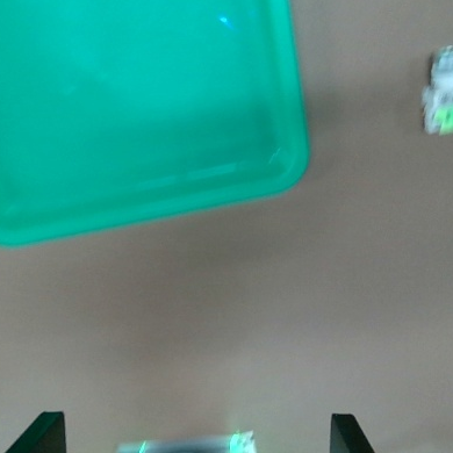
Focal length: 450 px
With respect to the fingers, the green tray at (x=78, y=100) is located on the left.
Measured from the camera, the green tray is 40.0 centimetres away.
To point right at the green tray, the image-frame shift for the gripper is up.
